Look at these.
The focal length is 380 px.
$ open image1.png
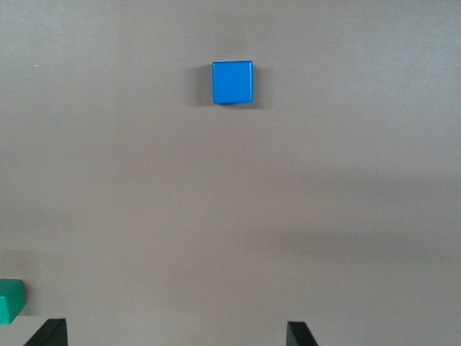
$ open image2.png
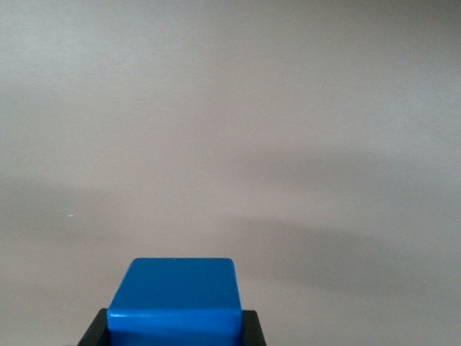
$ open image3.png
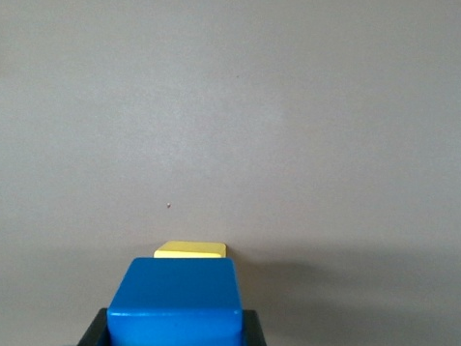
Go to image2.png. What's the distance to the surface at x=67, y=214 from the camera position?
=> Its depth is about 35.6 centimetres.
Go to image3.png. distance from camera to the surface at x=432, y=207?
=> 30.5 centimetres.
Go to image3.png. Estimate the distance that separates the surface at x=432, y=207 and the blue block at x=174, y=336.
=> I get 25.4 centimetres.
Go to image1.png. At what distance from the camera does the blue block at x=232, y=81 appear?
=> I'd estimate 46.2 centimetres.
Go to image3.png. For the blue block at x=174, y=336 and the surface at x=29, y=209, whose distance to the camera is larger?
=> I think the surface at x=29, y=209.
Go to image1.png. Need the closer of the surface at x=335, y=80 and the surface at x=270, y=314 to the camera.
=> The closer one is the surface at x=335, y=80.
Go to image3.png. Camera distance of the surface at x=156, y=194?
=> 31.5 centimetres.
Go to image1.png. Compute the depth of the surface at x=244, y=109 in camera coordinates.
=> The camera is 52.3 centimetres from the surface at x=244, y=109.
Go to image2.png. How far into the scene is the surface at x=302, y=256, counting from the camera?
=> It's roughly 37.1 centimetres from the lens.
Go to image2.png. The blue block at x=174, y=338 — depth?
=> It's 12.9 centimetres away.
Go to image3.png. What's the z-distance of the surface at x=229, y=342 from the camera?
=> It's about 13.0 centimetres away.
